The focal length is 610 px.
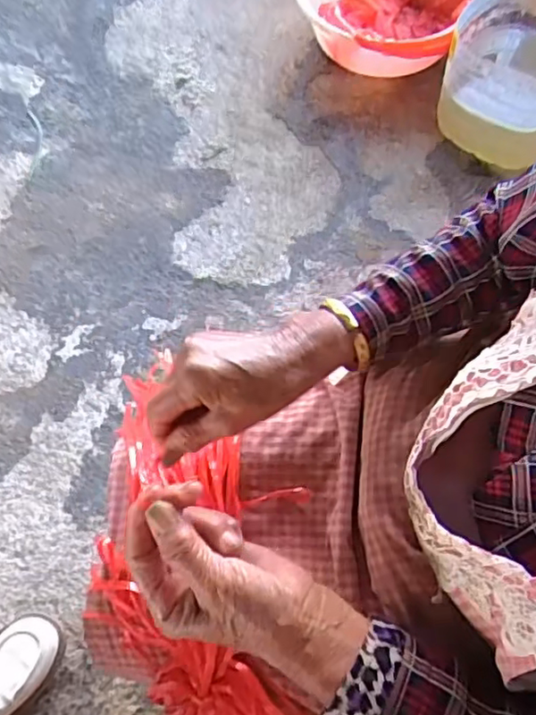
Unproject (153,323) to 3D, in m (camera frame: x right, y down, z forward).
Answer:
(-0.188, -0.055, 1.011)

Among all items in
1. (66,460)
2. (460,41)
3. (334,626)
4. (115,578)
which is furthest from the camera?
(460,41)

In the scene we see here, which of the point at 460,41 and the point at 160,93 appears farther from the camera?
the point at 160,93

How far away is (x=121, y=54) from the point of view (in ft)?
4.272

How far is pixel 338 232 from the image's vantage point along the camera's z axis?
3.460ft

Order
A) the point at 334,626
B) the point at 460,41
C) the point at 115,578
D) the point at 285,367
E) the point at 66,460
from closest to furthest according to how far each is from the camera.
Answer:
the point at 334,626
the point at 285,367
the point at 115,578
the point at 66,460
the point at 460,41

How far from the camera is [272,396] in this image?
42.6 centimetres

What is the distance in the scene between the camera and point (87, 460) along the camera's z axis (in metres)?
0.929

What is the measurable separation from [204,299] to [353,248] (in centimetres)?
26.8

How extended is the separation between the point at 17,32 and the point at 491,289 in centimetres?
131.1

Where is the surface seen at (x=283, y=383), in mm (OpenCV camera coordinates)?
(11, 19, 426)

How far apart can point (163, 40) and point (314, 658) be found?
1293 mm

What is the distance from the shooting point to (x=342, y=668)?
362 millimetres

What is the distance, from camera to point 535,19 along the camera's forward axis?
1.070 meters

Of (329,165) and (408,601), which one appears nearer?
(408,601)

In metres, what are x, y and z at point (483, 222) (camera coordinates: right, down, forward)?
(0.166, -0.104, 0.459)

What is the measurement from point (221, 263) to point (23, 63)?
0.674 meters

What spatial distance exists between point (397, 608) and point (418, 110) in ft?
3.274

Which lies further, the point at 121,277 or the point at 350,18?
the point at 350,18

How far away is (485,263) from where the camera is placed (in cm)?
44.6

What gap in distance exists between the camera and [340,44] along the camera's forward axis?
1.147 meters

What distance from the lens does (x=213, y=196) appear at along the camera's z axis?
1.123 m

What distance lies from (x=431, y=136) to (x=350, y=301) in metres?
0.831
